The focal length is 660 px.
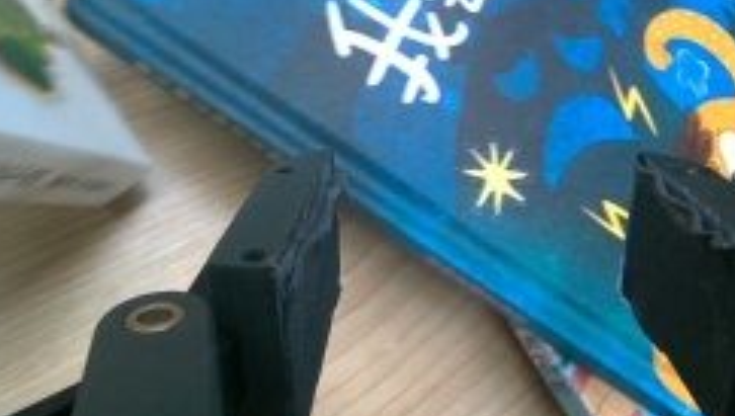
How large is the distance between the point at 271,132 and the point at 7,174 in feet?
0.18

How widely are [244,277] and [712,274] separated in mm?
56

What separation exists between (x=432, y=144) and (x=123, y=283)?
0.08m

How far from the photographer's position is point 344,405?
6.44 inches

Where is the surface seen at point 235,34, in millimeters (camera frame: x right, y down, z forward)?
(-30, -39, 152)

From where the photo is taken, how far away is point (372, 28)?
163 millimetres

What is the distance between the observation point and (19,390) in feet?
0.47

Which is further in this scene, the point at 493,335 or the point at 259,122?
the point at 493,335

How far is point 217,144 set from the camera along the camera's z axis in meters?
0.17

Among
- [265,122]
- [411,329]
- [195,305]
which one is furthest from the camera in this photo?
[411,329]

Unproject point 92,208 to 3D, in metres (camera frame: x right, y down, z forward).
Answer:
(-0.064, 0.000, 0.160)

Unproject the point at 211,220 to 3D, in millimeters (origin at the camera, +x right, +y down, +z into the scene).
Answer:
(-38, 3, 166)

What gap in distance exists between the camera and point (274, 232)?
82mm

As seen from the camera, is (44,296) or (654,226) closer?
(654,226)

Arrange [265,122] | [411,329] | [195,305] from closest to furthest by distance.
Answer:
[195,305] → [265,122] → [411,329]

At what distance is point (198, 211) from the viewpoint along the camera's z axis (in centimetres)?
16.6

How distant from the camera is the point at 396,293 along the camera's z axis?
17.6cm

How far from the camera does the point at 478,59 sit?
170mm

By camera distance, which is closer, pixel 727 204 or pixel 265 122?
pixel 727 204

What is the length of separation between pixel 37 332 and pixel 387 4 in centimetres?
11.1

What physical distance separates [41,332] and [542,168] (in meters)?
0.12

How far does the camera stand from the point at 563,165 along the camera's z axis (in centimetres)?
16.9

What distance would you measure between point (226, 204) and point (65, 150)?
0.171 ft
